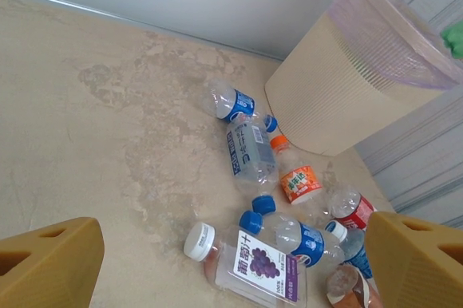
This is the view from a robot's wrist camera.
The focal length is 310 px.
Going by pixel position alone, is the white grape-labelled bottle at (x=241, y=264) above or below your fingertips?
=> Below
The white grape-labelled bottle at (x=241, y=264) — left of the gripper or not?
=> No
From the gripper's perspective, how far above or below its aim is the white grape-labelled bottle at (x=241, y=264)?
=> Down 0.232m
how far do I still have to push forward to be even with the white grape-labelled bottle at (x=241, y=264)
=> About 0.169m
